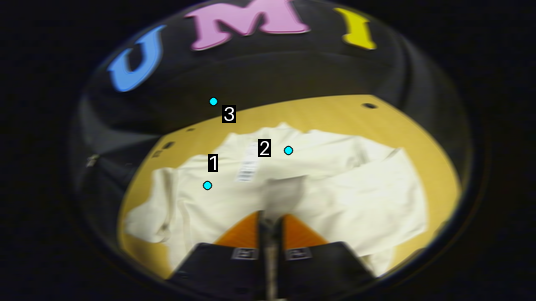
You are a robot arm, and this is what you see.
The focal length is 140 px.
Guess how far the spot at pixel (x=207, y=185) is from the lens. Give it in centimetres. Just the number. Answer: 26.2
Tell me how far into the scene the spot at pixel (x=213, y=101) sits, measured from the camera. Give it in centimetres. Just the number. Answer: 50.7
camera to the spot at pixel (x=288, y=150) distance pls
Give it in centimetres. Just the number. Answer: 29.7
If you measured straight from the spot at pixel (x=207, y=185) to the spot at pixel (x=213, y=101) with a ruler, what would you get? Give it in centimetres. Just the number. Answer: 42.7
